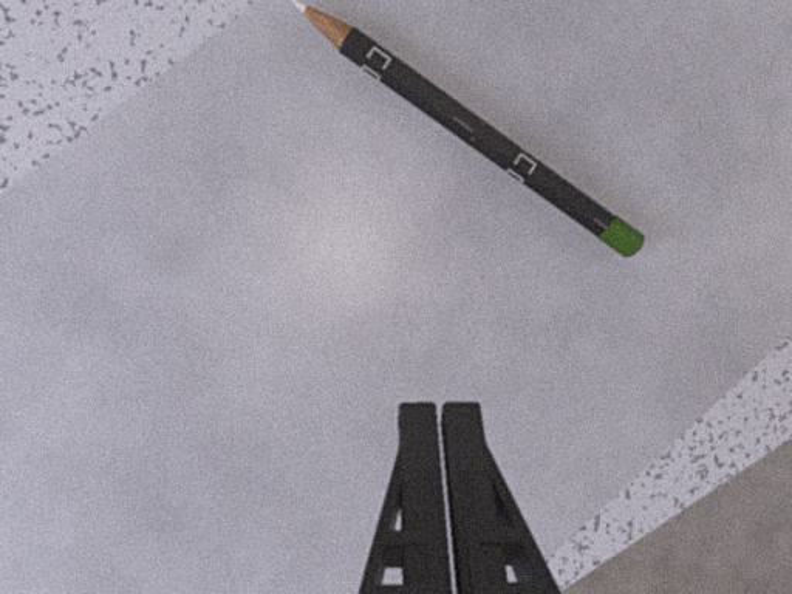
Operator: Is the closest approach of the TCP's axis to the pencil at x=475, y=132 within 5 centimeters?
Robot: Yep.
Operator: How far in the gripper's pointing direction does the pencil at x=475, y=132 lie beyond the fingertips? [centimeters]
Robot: 10.9 centimeters.
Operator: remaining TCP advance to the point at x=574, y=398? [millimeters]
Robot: 57 millimeters.
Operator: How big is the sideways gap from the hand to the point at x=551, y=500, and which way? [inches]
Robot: Right: 2.0 inches.
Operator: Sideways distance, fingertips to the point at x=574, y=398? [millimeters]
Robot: Right: 59 millimeters.
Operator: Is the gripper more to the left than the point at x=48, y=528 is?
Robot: Nope.
